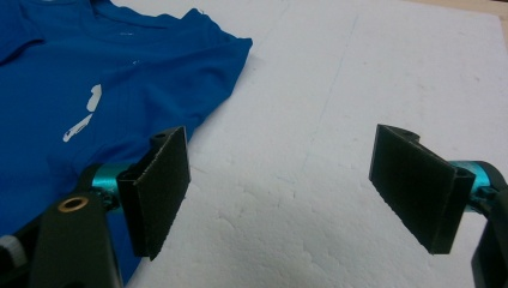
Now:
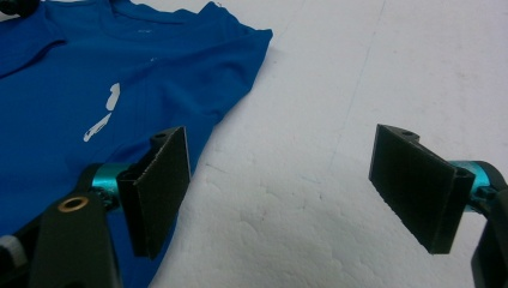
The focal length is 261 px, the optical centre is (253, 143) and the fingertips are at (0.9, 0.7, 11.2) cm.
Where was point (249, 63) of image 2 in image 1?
[230, 70]
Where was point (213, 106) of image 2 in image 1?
[195, 109]
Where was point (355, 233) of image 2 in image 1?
[324, 228]
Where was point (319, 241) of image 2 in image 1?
[291, 236]
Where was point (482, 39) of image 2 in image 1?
[440, 54]
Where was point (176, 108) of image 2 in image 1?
[158, 111]
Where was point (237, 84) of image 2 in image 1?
[218, 89]
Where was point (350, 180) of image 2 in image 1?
[321, 180]
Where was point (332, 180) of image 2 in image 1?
[305, 180]
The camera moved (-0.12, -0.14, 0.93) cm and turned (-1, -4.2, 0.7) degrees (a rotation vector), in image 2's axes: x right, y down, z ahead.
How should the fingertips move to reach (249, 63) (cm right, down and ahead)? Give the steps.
Match in image 1: (230, 70)
Lens distortion: small
With the camera's turn undone = (230, 70) rotated by (1, 4.2, -0.7) degrees = (248, 66)
Shift in y = 66 - 63 = 3 px, too small to triangulate
Depth: about 19.0 cm
Right of the camera = (x - centre x) * depth / focal length = (249 - 253) * 19.0 / 261 = -0.3 cm
Down from the camera = (y - centre y) * depth / focal length = (63 - 143) * 19.0 / 261 = -5.8 cm
From the fingertips = (right, down, depth) - fingertips = (-0.3, -5.8, 19.0) - (0.9, 0.7, 11.2) = (-1.2, -6.5, 7.8) cm
Is that point where the fingertips would close? no
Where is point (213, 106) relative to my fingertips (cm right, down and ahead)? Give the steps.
Match in image 1: (195, 109)
Lens distortion: small
With the camera's turn undone = (195, 109) rotated by (1, 4.2, -0.7) degrees = (214, 105)
Shift in x = 214 - 213 = 1 px, too small to triangulate
Depth: about 17.0 cm
Right of the camera = (x - centre x) * depth / focal length = (213 - 253) * 17.0 / 261 = -2.6 cm
Down from the camera = (y - centre y) * depth / focal length = (106 - 143) * 17.0 / 261 = -2.4 cm
From the fingertips = (right, down, depth) - fingertips = (-2.6, -2.4, 17.0) - (0.9, 0.7, 11.2) = (-3.5, -3.1, 5.8) cm
Is that point where the fingertips would close? no
